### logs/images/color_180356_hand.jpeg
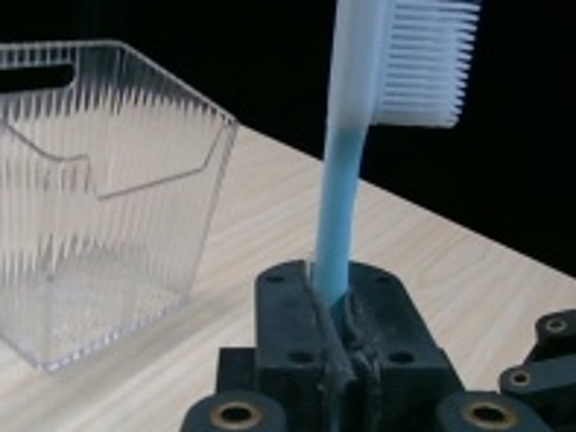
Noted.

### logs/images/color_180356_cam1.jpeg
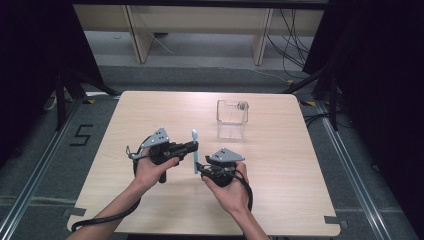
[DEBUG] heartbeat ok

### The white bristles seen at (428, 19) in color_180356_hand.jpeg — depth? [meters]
0.093 m

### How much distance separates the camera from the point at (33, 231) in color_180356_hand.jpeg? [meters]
0.242 m

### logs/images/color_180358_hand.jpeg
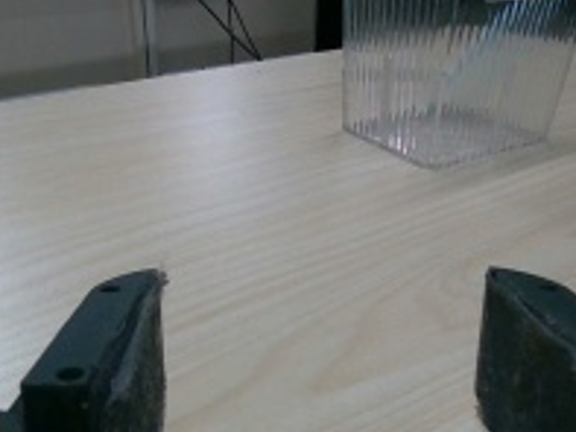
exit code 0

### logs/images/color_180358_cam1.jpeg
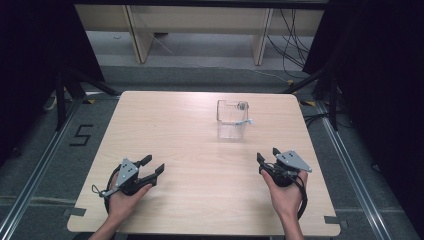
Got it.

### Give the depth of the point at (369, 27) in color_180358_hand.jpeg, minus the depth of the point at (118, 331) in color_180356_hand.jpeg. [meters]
0.047 m

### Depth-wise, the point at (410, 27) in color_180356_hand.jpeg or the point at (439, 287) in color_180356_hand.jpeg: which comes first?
The point at (410, 27) in color_180356_hand.jpeg

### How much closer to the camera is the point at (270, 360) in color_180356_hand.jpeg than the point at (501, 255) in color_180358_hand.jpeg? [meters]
0.182 m

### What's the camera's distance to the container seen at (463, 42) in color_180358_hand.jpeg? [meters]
0.309 m

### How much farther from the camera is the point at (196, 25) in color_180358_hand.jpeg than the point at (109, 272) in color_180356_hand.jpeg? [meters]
1.402 m

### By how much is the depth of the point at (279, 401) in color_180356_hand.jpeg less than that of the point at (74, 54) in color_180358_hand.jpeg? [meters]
1.453 m

